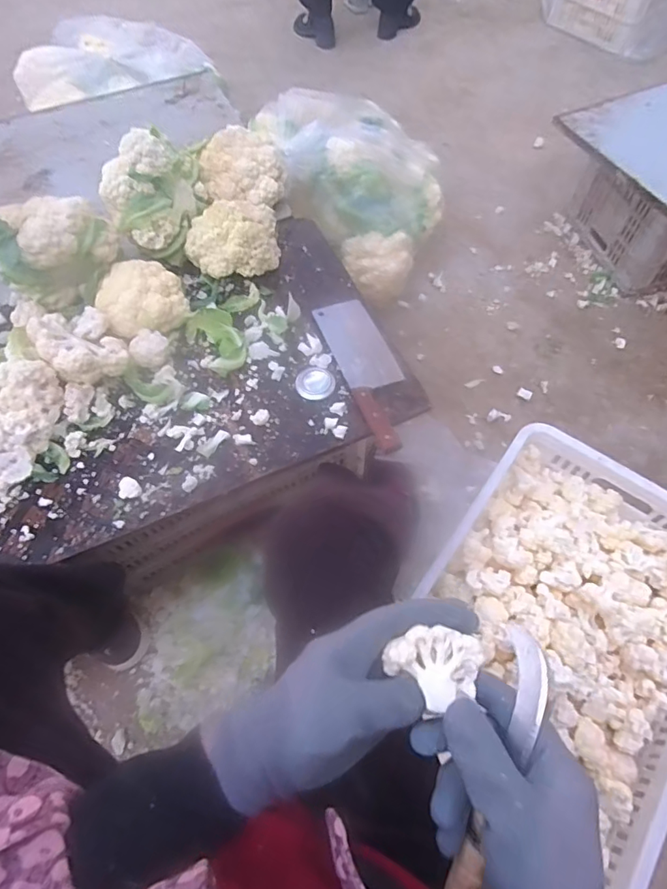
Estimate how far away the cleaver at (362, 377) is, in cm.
80.3
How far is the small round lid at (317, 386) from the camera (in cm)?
79.9
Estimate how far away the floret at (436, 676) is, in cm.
33.8
